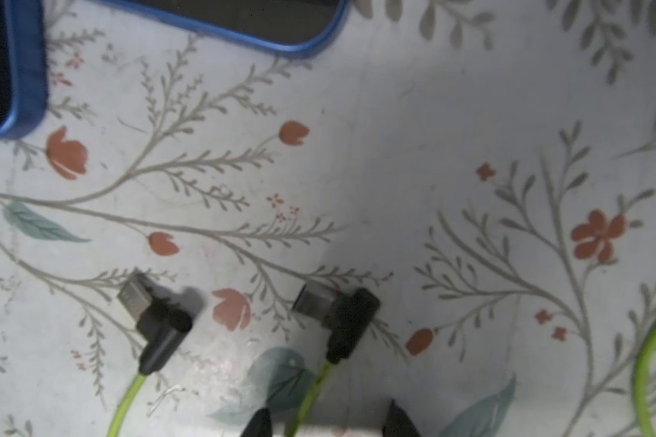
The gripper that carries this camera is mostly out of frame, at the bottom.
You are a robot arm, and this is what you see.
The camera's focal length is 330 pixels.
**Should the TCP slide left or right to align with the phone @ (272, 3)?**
Left

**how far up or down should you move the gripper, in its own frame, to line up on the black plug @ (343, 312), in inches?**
Up: 1.4in

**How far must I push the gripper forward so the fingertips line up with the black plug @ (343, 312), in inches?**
About 0.3in

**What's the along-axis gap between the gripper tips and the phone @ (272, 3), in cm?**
About 2.0cm

